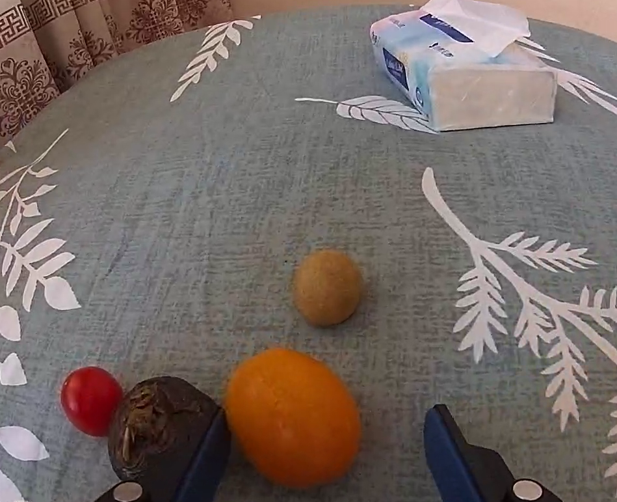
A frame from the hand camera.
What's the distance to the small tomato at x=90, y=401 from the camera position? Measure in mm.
120 mm

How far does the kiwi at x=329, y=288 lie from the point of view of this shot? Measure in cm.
13.8 cm

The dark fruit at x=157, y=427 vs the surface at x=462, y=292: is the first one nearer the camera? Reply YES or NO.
YES

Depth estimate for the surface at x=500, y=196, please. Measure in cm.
18.1 cm

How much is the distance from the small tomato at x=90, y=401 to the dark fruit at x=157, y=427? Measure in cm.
3.4 cm

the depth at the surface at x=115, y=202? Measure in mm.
235 mm

